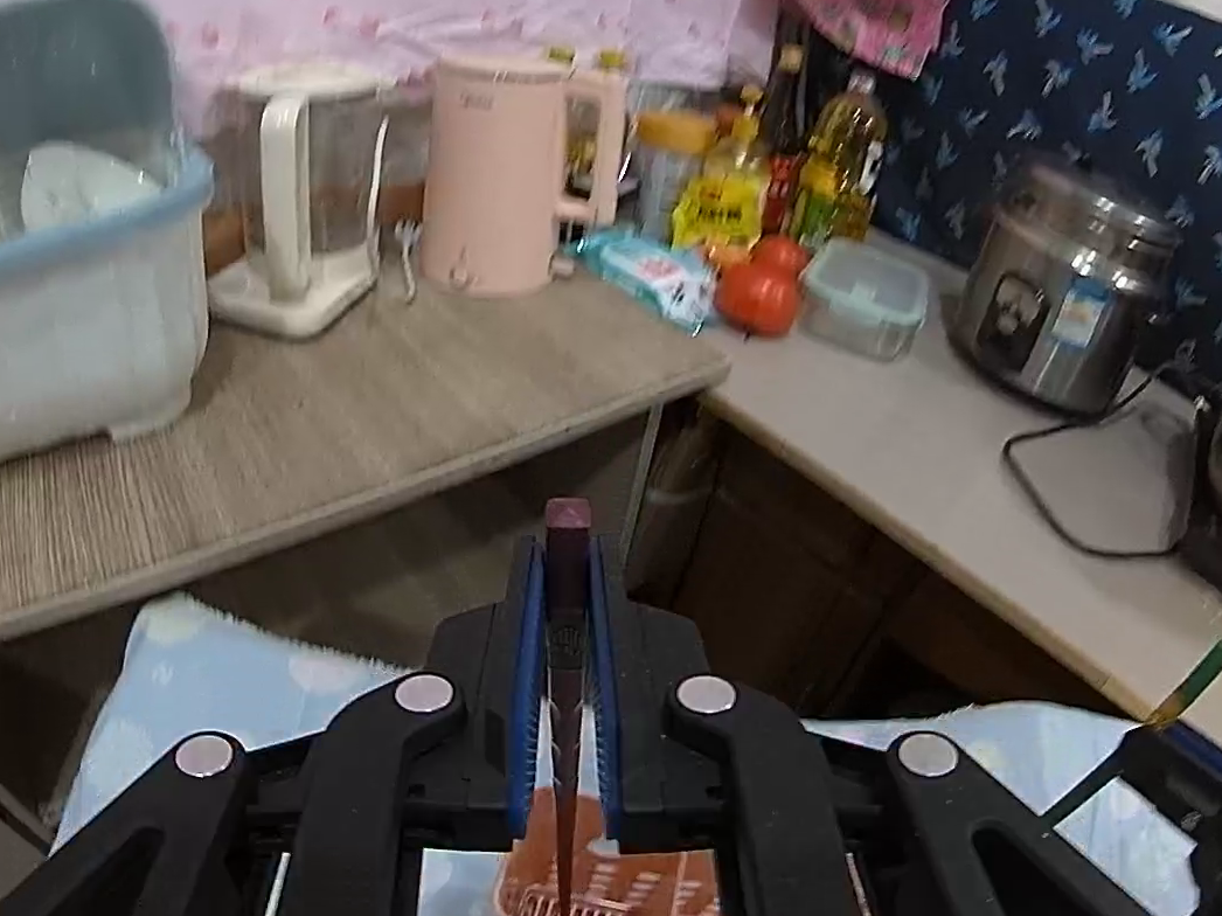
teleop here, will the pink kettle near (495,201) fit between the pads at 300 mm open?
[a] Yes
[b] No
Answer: a
